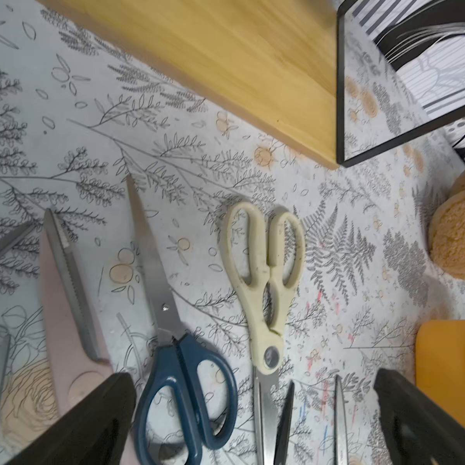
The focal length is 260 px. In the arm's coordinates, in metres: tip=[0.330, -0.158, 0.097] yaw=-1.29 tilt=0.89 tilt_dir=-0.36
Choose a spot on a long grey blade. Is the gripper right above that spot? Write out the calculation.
Long grey blade: at (60, 244)
Spot straight below the gripper: (172, 347)
Gap right in the picture ≈ -0.061 m
Gap up in the picture ≈ 0.053 m
Picture right, in the arm's axes = (cos(yaw), sin(yaw)) = (cos(-1.29), sin(-1.29)) = (0.277, -0.961)
Picture up, in the arm's axes = (-sin(yaw), cos(yaw)) = (0.961, 0.277)
Move = gap right × picture right + gap up × picture up = -0.061 × (0.277, -0.961) + 0.053 × (0.961, 0.277) = (0.034, 0.073) m
Goal = tip + move = (0.330, -0.158) + (0.034, 0.073) = (0.364, -0.085) m
Distance to move = √(0.034² + 0.073²) = 0.081 m
Lined up (within 0.02 m)? 0.081 ≥ 0.02, so no
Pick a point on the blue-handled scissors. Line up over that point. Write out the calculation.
Blue-handled scissors: at (179, 354)
Spot straight below the gripper: (172, 347)
Gap right in the picture ≈ 0.006 m
Gap up in the picture ≈ -0.005 m
Picture right, in the arm's axes = (cos(yaw), sin(yaw)) = (cos(-1.29), sin(-1.29)) = (0.277, -0.961)
Picture up, in the arm's axes = (-sin(yaw), cos(yaw)) = (0.961, 0.277)
Move = gap right × picture right + gap up × picture up = 0.006 × (0.277, -0.961) + (-0.005) × (0.961, 0.277) = (-0.003, -0.007) m
Goal = tip + move = (0.330, -0.158) + (-0.003, -0.007) = (0.327, -0.165) m
Distance to move = √((-0.003)² + (-0.007)²) = 0.008 m
Lined up before the move (within 0.02 m)? 0.008 < 0.02, so yes
